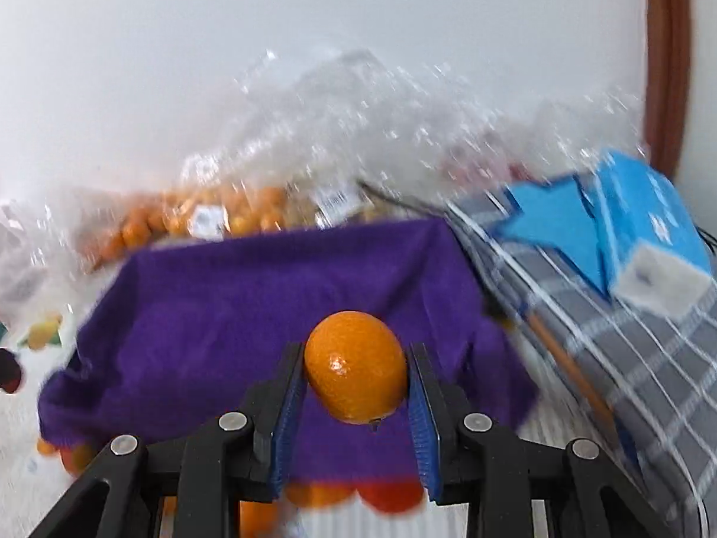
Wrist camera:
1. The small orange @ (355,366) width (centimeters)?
The physical width of the small orange @ (355,366) comes out to 3.0 centimeters.
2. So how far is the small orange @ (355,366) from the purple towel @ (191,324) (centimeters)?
A string stretched from the small orange @ (355,366) to the purple towel @ (191,324) would measure 24.7 centimeters.
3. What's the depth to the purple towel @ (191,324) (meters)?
The z-distance from the camera to the purple towel @ (191,324) is 0.299 meters.
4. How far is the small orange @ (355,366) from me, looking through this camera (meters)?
The camera sees the small orange @ (355,366) at a depth of 0.101 meters.
